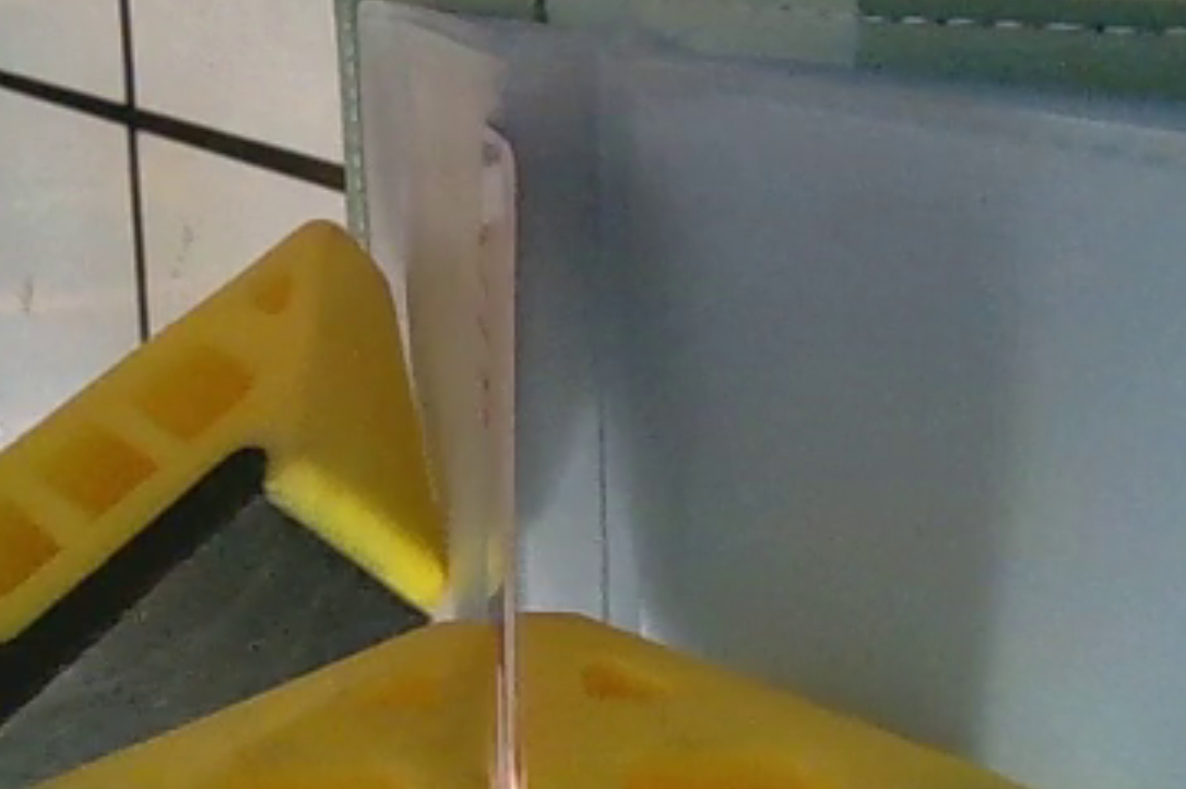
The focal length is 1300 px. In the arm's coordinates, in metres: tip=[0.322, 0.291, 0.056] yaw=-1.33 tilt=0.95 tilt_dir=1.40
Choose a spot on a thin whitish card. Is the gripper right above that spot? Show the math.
Thin whitish card: at (496, 325)
Spot straight below the gripper: (788, 567)
Gap right in the picture ≈ -0.030 m
Gap up in the picture ≈ 0.018 m
Picture right, in the arm's axes = (cos(yaw), sin(yaw)) = (cos(-1.33), sin(-1.33)) = (0.238, -0.971)
Picture up, in the arm's axes = (-sin(yaw), cos(yaw)) = (0.971, 0.238)
Move = gap right · picture right + gap up · picture up = -0.030 · (0.238, -0.971) + 0.018 · (0.971, 0.238) = (0.010, 0.033) m
New position = tip + move = (0.322, 0.291) + (0.010, 0.033) = (0.332, 0.324) m
Distance to move = √(0.010² + 0.033²) = 0.034 m
Lined up (within 0.02 m)? 0.034 ≥ 0.02, so no
